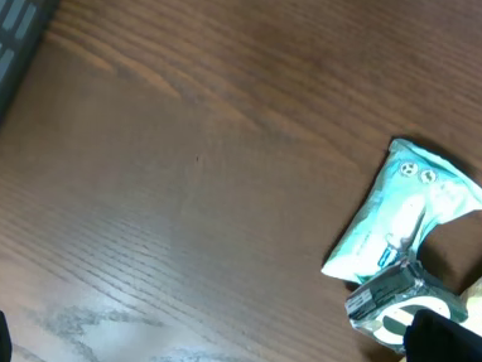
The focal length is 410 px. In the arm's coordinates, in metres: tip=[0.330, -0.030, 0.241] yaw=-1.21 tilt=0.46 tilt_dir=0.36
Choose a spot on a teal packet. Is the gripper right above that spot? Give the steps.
Teal packet: at (423, 194)
Spot straight below the gripper: (202, 232)
Gap right in the picture: about 0.168 m
Gap up in the picture: about 0.034 m
Picture right, in the arm's axes = (cos(yaw), sin(yaw)) = (cos(-1.21), sin(-1.21)) = (0.353, -0.936)
Picture up, in the arm's axes = (-sin(yaw), cos(yaw)) = (0.936, 0.353)
Move = gap right * picture right + gap up * picture up = 0.168 * (0.353, -0.936) + 0.034 * (0.936, 0.353) = (0.091, -0.145) m
Goal = tip + move = (0.330, -0.030) + (0.091, -0.145) = (0.421, -0.175) m
Length of the move = sqrt(0.091^2 + (-0.145)^2) = 0.171 m
Lined up (within 0.02 m)? 0.171 >= 0.02, so no
